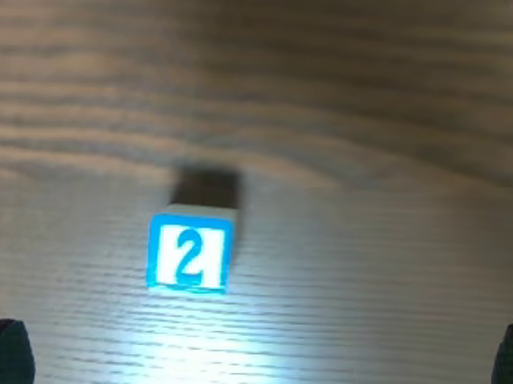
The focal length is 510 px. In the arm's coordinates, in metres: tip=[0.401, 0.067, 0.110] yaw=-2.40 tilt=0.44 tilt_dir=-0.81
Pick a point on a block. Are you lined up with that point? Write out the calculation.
Block: pixel (189, 252)
Where the gripper would land: (258, 242)
Gap right in the picture ≈ -0.026 m
Gap up in the picture ≈ 0.001 m
Picture right, in the arm's axes = (cos(yaw), sin(yaw)) = (cos(-2.40), sin(-2.40)) = (-0.737, -0.675)
Picture up, in the arm's axes = (-sin(yaw), cos(yaw)) = (0.675, -0.737)
Move = gap right · picture right + gap up · picture up = -0.026 · (-0.737, -0.675) + 0.001 · (0.675, -0.737) = (0.020, 0.017) m
Goal = tip + move = (0.401, 0.067) + (0.020, 0.017) = (0.421, 0.084) m
Length of the move = √(0.020² + 0.017²) = 0.026 m
Lined up (within 0.02 m)? 0.026 ≥ 0.02, so no
